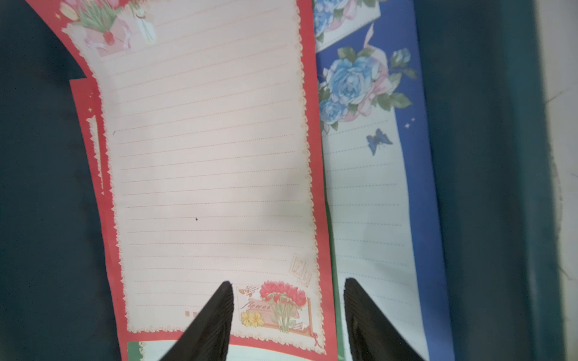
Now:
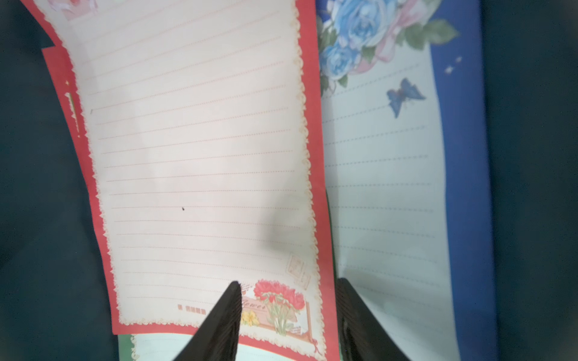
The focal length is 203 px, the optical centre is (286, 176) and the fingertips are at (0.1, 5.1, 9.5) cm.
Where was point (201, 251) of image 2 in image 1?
[211, 258]
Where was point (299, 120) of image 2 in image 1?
[302, 144]
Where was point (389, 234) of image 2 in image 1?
[372, 241]
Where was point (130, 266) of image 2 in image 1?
[140, 275]
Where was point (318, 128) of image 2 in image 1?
[319, 151]
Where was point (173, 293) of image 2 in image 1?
[181, 300]
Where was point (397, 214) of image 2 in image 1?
[377, 226]
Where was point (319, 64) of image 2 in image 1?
[318, 109]
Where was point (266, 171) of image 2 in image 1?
[274, 185]
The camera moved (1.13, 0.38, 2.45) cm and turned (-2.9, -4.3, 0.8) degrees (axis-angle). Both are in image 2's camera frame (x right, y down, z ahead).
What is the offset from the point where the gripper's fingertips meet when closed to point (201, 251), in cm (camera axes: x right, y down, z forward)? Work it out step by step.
Same point in image 1: (211, 258)
Lens distortion: small
Corrected for the turn = (211, 258) rotated by (2.9, 4.3, -0.8) degrees = (230, 245)
Parallax in x = 230 - 201 = 29 px
Pixels from centre = 230 - 286 = -56 px
Depth = (focal length * move right - pixels from centre * move ahead) / parallax = (203 * 1.13 - (-56) * 2.45) / 29 = (229.39 - (-137.2)) / 29 = 366.59 / 29 = 12.6 cm
Right of the camera ≈ -5.3 cm
Down from the camera ≈ 4.4 cm
From the fingertips = (right, down, depth) - fingertips = (-5.3, 4.4, 12.6) - (0.1, 5.1, 9.5) = (-5.4, -0.7, 3.1) cm
Between the fingers? no
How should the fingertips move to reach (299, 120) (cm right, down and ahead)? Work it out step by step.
Same point in image 1: (302, 144)
Lens distortion: small, but non-square pixels can throw off triangulation
Depth ≈ 9.1 cm
Right of the camera ≈ 0.6 cm
Down from the camera ≈ -2.3 cm
From the fingertips = (right, down, depth) - fingertips = (0.6, -2.3, 9.1) - (0.1, 5.1, 9.5) = (0.5, -7.4, -0.4) cm
Between the fingers? no
